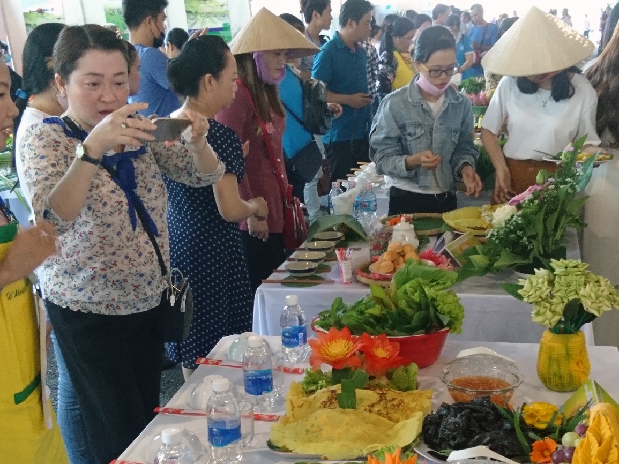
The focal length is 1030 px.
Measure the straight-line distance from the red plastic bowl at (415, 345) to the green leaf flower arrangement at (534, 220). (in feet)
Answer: The 3D distance between the red plastic bowl at (415, 345) and the green leaf flower arrangement at (534, 220) comes to 2.6 feet.
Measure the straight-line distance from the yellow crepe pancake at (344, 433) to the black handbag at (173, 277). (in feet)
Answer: The 3D distance between the yellow crepe pancake at (344, 433) and the black handbag at (173, 277) comes to 3.0 feet.
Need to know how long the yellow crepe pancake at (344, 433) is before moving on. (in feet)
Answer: The physical length of the yellow crepe pancake at (344, 433) comes to roughly 1.1 feet.
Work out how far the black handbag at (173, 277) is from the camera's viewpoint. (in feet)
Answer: From where the picture was taken, the black handbag at (173, 277) is about 10.0 feet away.
